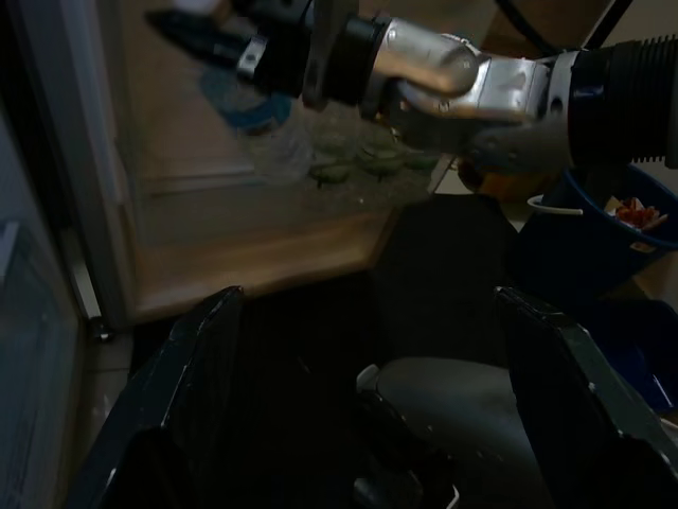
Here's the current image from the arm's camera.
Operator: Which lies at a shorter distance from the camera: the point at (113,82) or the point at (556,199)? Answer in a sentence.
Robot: In the depth comparison of the point at (113,82) and the point at (556,199), the closer one is the point at (113,82).
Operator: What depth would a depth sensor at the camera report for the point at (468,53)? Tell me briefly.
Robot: The depth of the point at (468,53) is 24.3 cm.
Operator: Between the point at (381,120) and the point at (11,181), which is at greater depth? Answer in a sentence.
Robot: Between the point at (11,181) and the point at (381,120), the one that lies farther from the camera is the point at (11,181).
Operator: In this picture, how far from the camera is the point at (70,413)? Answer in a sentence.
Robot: From the lens, the point at (70,413) is about 58.7 cm away.
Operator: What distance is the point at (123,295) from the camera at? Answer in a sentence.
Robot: Looking through the camera, the point at (123,295) is about 61.3 cm away.
